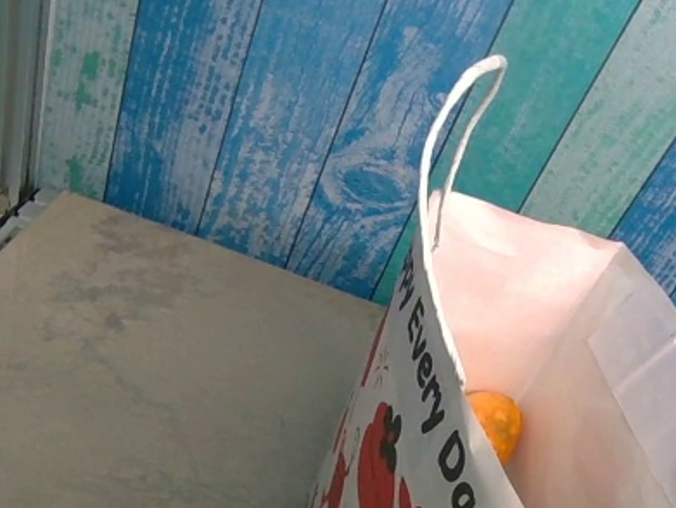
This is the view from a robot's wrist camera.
shallower of the spot at (645, 75) and the spot at (14, 401)	the spot at (14, 401)
shallower of the spot at (422, 457) and the spot at (661, 206)	the spot at (422, 457)
depth to the spot at (133, 2)	60 cm
direct distance the spot at (14, 401)–the spot at (389, 4)	42 cm
depth to the spot at (389, 4)	58 cm
camera depth of the spot at (433, 44)	59 cm
